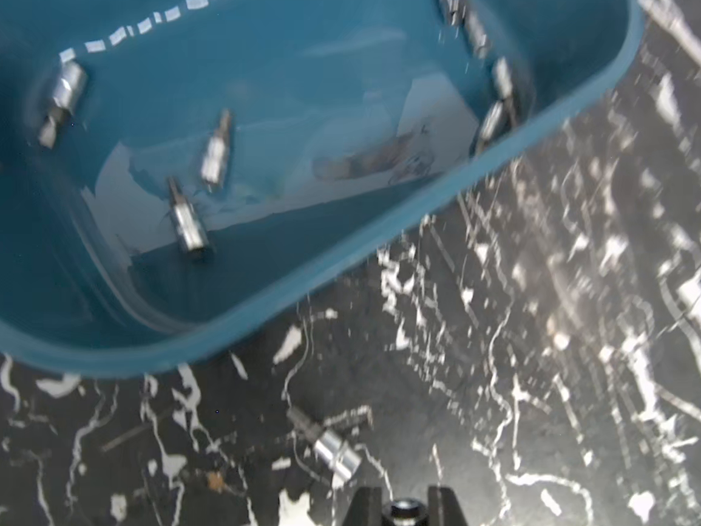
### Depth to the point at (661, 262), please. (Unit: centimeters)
about 18.8 cm

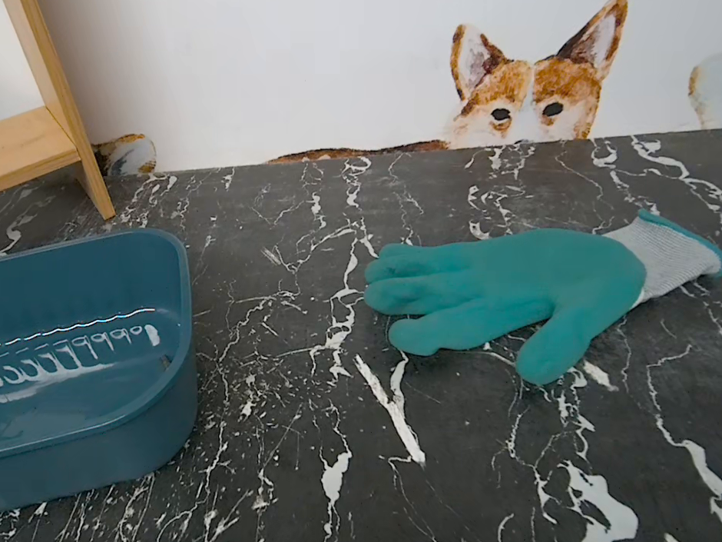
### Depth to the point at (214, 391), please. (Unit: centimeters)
about 32.1 cm

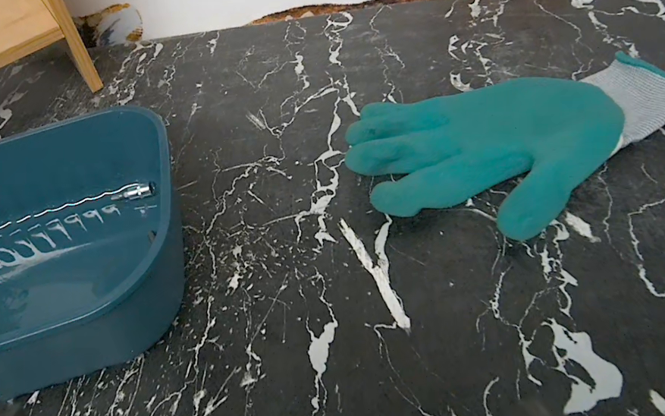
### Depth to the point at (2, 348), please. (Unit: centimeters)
about 23.7 cm

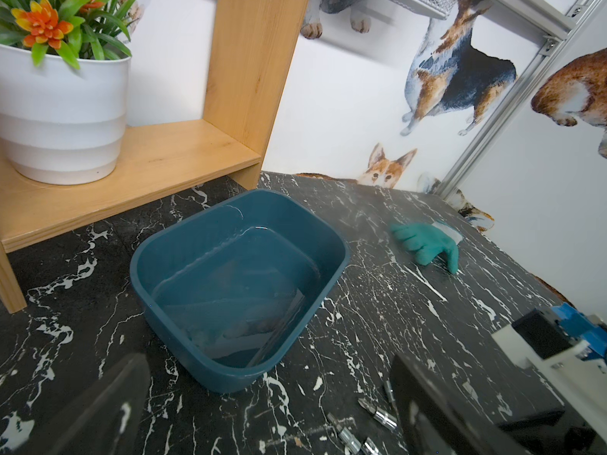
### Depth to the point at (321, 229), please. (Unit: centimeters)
about 37.7 cm

